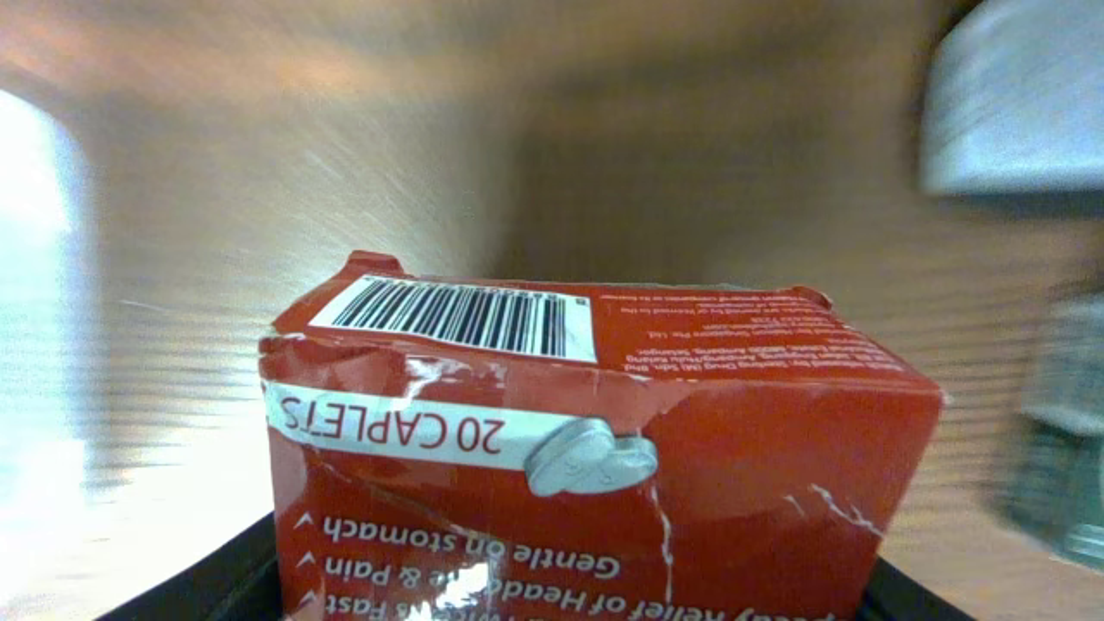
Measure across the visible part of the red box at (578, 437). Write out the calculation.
True size ≈ 6.6 cm
Edge pixels: (269, 435), (926, 440)
Size in pixels = √((926 − 269)² + (440 − 435)²) = 657 px
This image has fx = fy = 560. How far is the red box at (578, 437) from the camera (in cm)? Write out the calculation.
Distance from the camera = focal length × true size ÷ size in pixels = 560 × 6.6 ÷ 657 = 5.6 cm
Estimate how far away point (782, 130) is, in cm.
13.7
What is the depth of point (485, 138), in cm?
13.5
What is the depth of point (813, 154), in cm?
13.8
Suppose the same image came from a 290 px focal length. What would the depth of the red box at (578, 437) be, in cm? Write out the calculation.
Distance from the camera = focal length × true size ÷ size in pixels = 290 × 6.6 ÷ 657 = 2.9 cm
